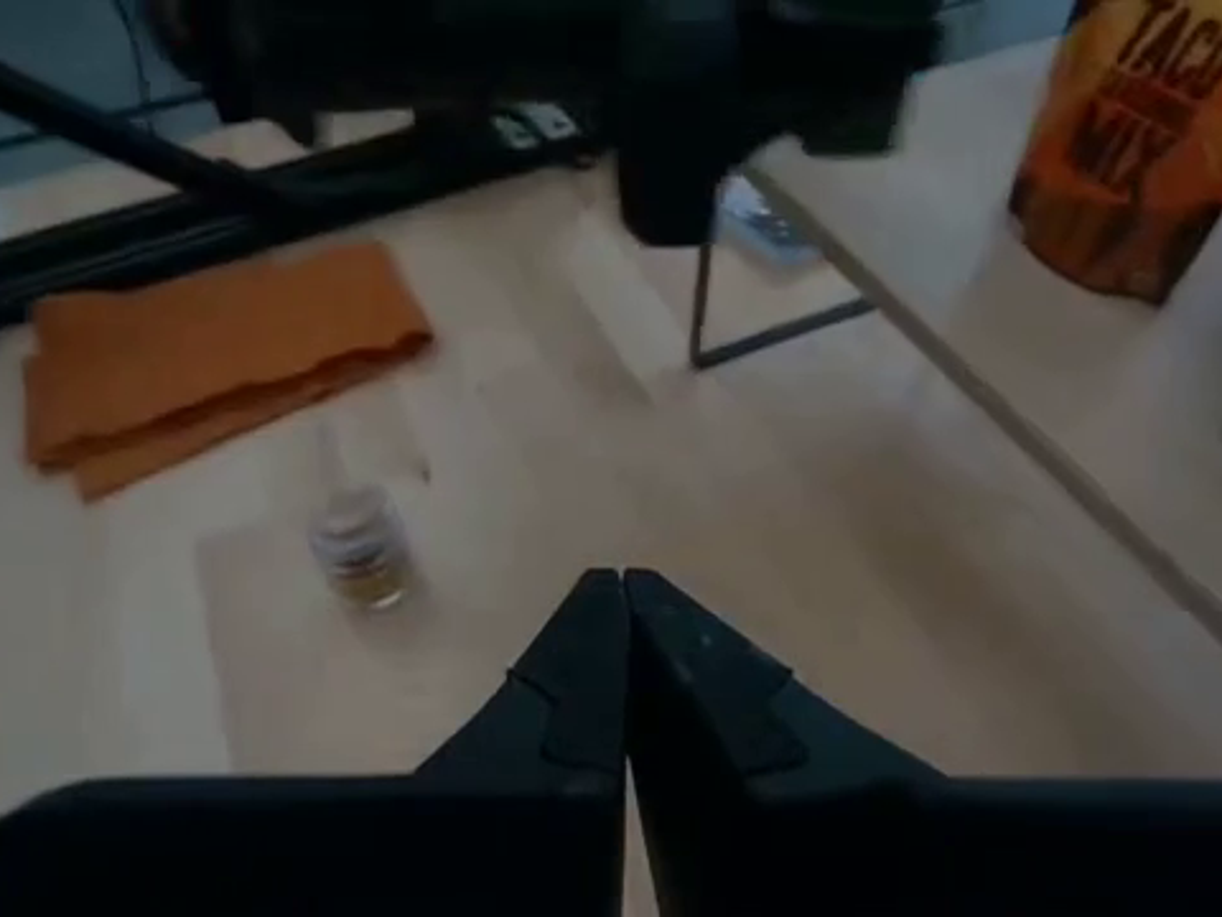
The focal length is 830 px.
What is the distance between the camera and the small jar (m)?
0.361
Next: overall length of the orange cloth. Answer in m.
0.240
Width across the small jar, please. Answer in m.
0.040
Tell me how far into the scene the orange cloth sits, measured from the camera. Answer in m.
0.492
